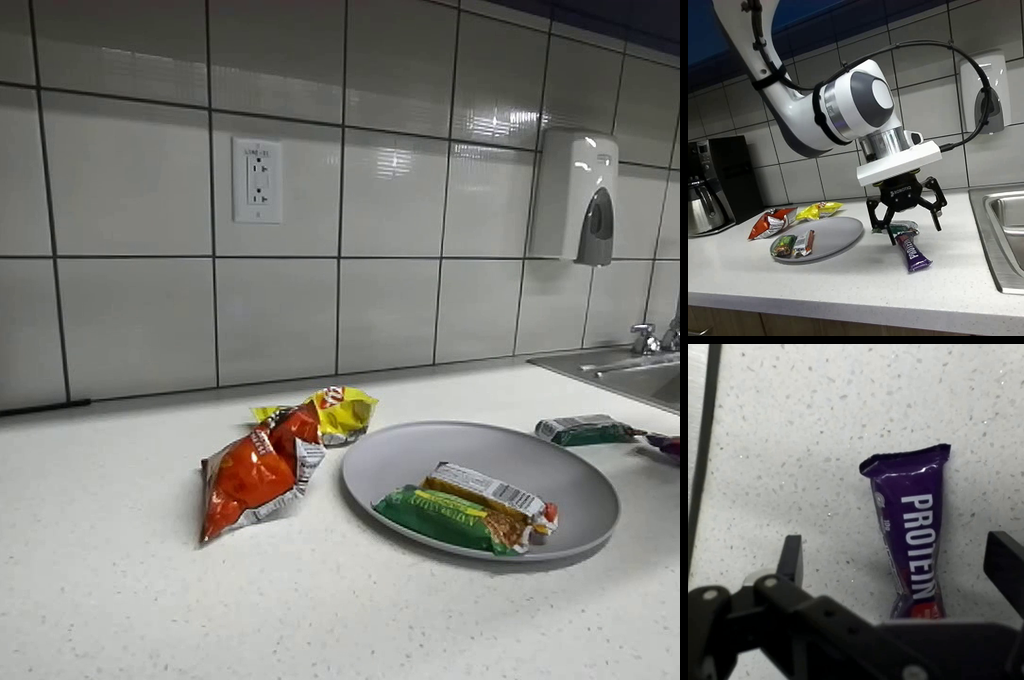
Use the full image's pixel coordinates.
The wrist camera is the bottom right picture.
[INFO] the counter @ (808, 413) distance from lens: 198 millimeters
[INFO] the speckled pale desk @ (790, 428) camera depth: 201 millimeters
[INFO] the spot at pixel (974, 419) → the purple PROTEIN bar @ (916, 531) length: 70 millimeters
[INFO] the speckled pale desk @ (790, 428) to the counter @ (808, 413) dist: 14 millimeters
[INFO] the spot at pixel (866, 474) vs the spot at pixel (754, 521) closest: The spot at pixel (866, 474)
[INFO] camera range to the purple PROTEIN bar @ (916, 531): 186 millimeters
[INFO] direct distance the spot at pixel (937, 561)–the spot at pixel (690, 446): 171 millimeters
